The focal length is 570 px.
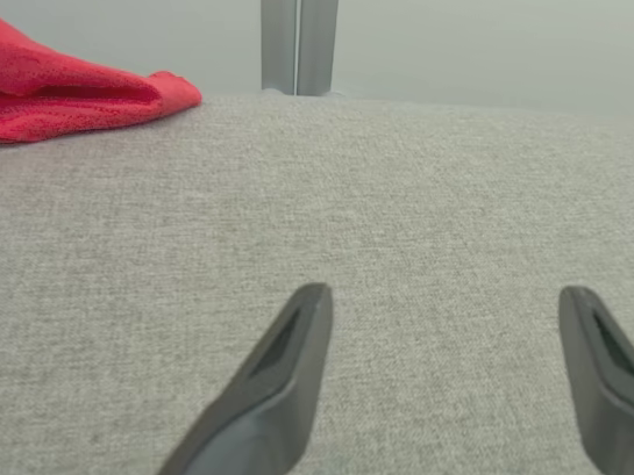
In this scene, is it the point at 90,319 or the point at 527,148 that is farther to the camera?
the point at 527,148

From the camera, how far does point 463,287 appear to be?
0.18 metres

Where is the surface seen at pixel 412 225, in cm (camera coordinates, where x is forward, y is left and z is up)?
(20.8, -3.5, 0.4)

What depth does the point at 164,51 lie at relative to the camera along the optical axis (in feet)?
1.94

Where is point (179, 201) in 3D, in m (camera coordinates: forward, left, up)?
(0.211, 0.047, 0.012)

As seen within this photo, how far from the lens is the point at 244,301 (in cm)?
17.1

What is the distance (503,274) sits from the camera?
7.40 inches

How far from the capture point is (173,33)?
58.2 centimetres

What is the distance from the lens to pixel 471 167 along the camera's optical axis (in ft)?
0.83

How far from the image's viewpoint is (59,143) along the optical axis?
242 millimetres

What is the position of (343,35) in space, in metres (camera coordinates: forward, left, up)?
(0.598, -0.029, 0.207)

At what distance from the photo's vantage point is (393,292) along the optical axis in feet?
0.58

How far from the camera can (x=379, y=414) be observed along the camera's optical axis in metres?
0.14

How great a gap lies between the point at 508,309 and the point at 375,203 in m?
0.07

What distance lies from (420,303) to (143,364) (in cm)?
7.9

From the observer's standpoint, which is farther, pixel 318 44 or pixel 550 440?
pixel 318 44

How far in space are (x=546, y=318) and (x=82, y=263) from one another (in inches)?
5.58

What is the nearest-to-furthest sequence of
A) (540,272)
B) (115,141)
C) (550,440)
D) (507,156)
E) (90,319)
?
(550,440)
(90,319)
(540,272)
(115,141)
(507,156)

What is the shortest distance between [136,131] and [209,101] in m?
0.06

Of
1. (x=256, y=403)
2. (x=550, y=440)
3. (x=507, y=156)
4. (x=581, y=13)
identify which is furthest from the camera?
(x=581, y=13)

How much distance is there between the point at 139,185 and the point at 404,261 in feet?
0.33

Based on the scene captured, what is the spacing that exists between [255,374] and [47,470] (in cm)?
7.0

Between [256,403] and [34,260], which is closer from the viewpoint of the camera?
[256,403]
